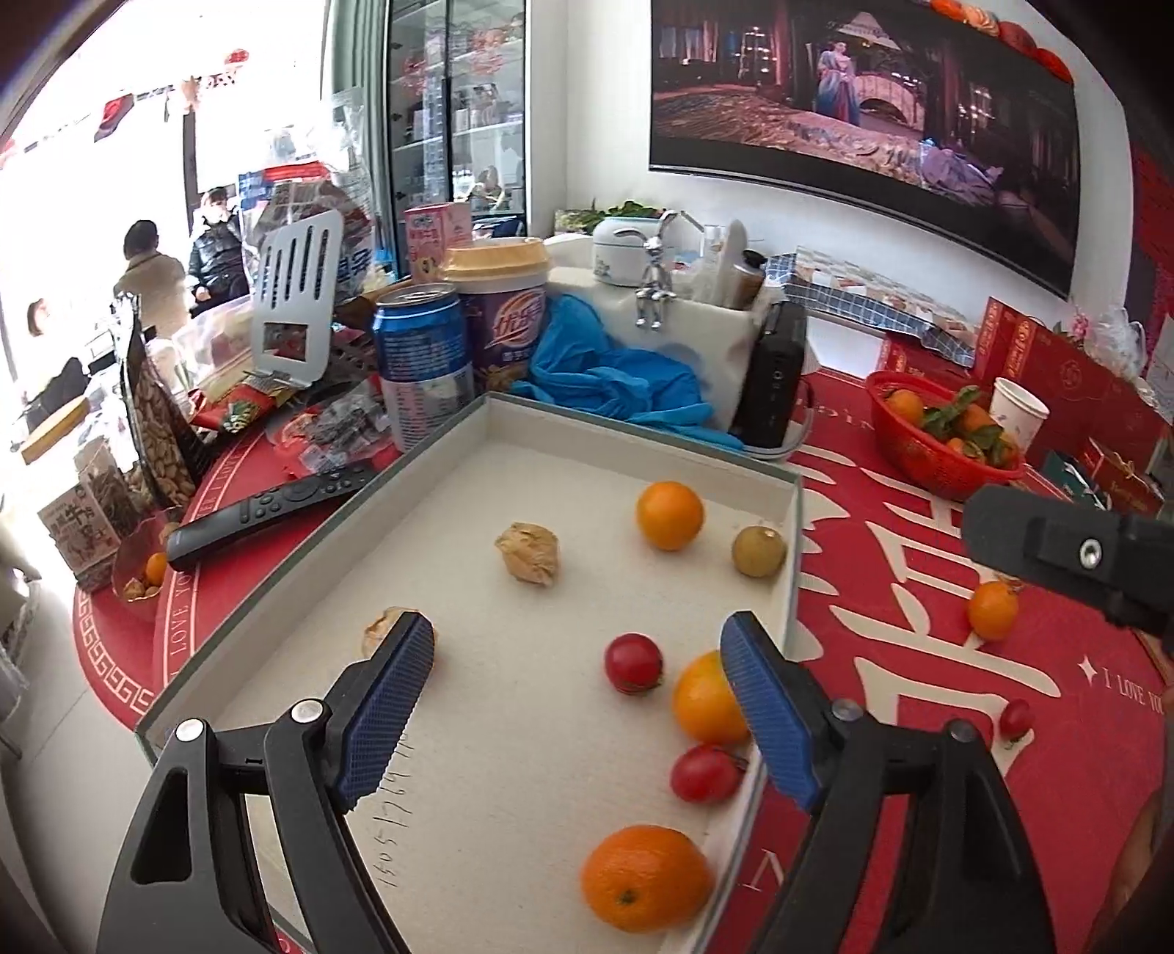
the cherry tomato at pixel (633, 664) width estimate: 0.02 m
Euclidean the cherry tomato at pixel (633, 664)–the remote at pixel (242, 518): 0.24 m
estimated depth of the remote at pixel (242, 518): 0.22 m
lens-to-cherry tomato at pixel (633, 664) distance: 0.16 m
